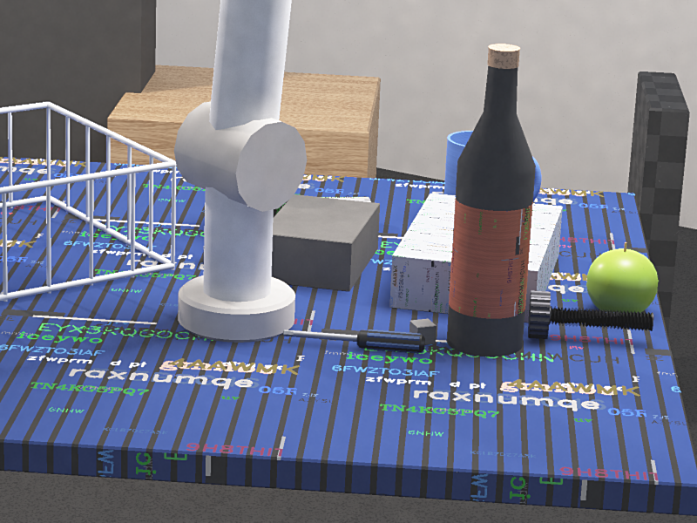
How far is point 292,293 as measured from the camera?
6.765 feet

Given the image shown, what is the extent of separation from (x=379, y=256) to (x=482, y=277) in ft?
1.042

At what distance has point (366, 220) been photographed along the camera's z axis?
2229mm

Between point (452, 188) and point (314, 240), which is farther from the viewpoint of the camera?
point (452, 188)

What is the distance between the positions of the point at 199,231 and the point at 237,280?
1.104ft

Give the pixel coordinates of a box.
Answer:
(323, 241)

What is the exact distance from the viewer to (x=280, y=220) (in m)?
2.220

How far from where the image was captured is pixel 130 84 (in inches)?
152.17

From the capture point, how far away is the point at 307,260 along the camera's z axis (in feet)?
7.126

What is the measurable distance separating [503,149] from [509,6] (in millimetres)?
3358

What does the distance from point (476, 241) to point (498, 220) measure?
0.100 ft

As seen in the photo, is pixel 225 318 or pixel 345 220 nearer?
pixel 225 318

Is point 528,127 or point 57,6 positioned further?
point 528,127

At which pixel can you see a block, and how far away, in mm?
(424, 329), 2028 mm

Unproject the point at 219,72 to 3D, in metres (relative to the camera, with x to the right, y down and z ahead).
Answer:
(-0.125, -0.182, 1.974)

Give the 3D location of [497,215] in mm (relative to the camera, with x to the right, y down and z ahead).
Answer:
(142, -44, 1964)

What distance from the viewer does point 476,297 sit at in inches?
78.51

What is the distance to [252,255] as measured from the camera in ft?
6.617

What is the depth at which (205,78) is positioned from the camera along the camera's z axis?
13.115 feet
